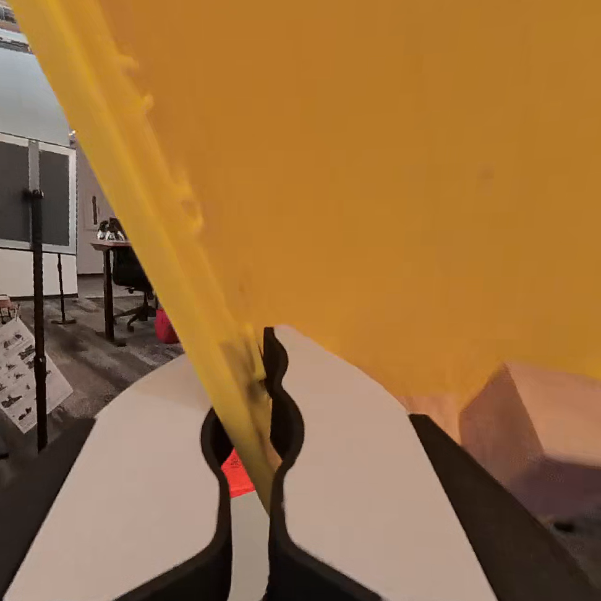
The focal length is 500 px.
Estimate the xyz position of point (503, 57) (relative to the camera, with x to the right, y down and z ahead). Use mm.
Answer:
(62, -73, 177)

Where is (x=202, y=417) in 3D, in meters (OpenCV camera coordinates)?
(-0.019, 0.023, 0.091)

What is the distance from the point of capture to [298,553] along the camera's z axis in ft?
0.213

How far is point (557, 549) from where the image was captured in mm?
69

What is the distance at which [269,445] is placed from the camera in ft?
0.346

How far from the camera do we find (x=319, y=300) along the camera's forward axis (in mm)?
186

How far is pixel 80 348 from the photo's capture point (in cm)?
390.1

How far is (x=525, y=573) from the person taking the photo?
0.214ft

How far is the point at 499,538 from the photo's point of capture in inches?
2.76

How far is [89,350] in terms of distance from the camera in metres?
3.852

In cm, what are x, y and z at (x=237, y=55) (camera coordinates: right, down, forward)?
(-2.0, -6.8, 15.6)

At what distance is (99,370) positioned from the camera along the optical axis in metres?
3.342
